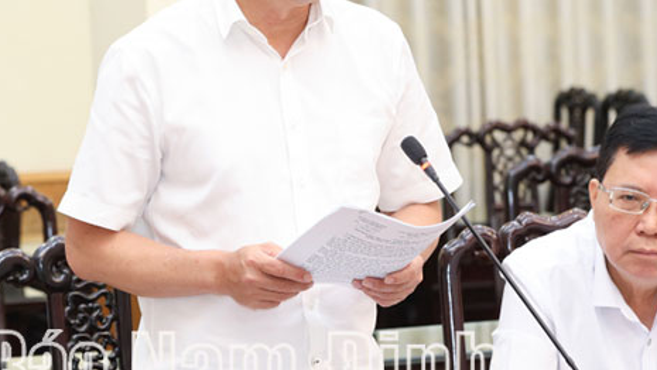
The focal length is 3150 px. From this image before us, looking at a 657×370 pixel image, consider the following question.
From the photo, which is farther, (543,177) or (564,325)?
(543,177)

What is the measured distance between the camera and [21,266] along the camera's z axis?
4.92 m

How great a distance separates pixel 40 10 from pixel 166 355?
8019mm

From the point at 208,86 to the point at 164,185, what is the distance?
138mm

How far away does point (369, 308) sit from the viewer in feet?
13.0

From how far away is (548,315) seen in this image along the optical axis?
445 cm

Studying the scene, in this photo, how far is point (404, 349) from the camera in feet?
18.4

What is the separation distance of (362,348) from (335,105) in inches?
12.5

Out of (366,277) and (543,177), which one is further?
(543,177)

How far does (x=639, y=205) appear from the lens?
4371mm

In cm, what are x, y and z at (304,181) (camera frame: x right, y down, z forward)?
(-3, 0, 392)

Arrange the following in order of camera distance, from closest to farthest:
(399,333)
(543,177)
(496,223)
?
(399,333) → (543,177) → (496,223)

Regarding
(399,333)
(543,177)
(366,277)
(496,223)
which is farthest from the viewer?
(496,223)

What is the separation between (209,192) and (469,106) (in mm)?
8307

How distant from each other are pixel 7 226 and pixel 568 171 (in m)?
1.46

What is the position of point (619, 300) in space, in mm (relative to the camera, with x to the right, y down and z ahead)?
(411, 163, 4461)

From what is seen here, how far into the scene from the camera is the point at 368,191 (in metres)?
4.01

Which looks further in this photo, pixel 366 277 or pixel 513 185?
pixel 513 185

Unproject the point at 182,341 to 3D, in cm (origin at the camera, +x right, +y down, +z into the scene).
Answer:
(-18, 19, 392)

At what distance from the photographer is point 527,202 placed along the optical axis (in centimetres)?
930

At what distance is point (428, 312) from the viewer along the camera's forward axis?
848 cm

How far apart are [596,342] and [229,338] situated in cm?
76

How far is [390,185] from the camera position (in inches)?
166
